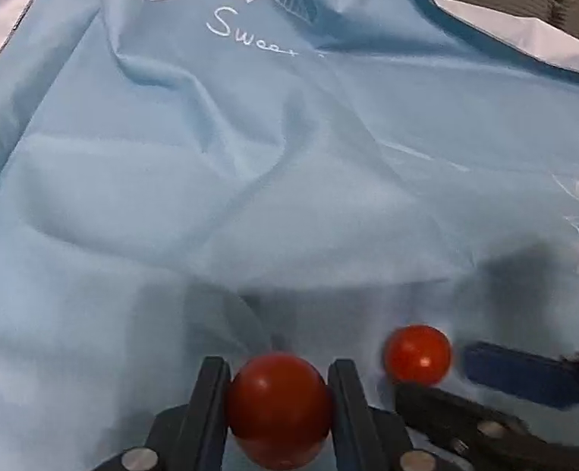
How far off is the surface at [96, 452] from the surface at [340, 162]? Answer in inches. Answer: Approx. 6.9 inches.
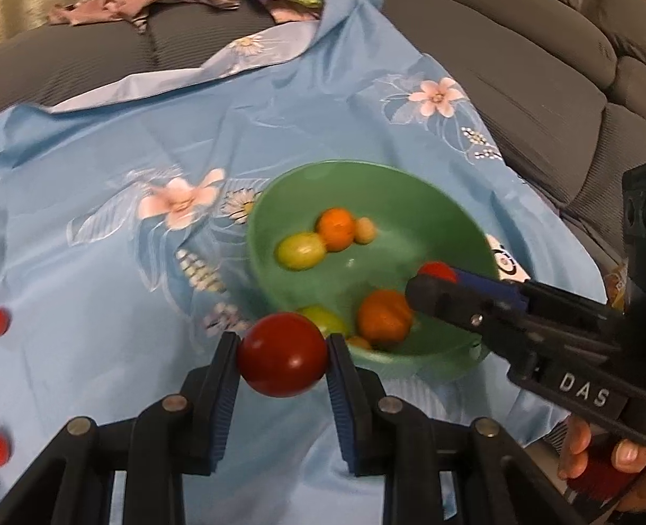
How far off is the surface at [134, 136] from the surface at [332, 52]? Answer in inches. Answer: Approx. 17.4 inches.
